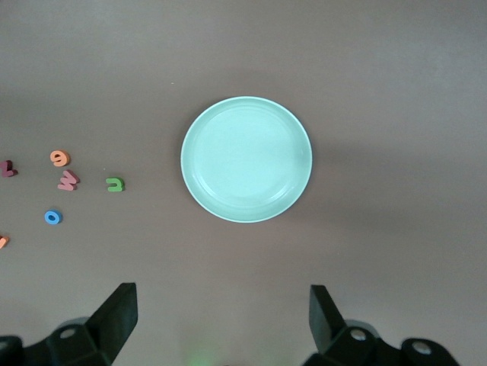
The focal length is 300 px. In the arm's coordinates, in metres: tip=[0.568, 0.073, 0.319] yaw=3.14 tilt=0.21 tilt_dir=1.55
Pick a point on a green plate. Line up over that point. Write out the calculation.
Green plate: pixel (245, 158)
Spot straight below the gripper: (236, 157)
Gap right in the image ≈ 0.013 m
Gap up in the image ≈ -0.002 m
Image right, in the arm's axes = (cos(yaw), sin(yaw)) = (cos(3.14), sin(3.14)) = (-1.000, 0.002)
Image up, in the arm's axes = (-sin(yaw), cos(yaw)) = (-0.002, -1.000)
Move = gap right × image right + gap up × image up = 0.013 × (-1.000, 0.002) + (-0.002) × (-0.002, -1.000) = (-0.013, 0.002) m
New position = tip + move = (0.568, 0.073) + (-0.013, 0.002) = (0.555, 0.075) m
Length of the move = √((-0.013)² + 0.002²) = 0.013 m
Lined up already (within 0.02 m)? 0.013 < 0.02, so yes
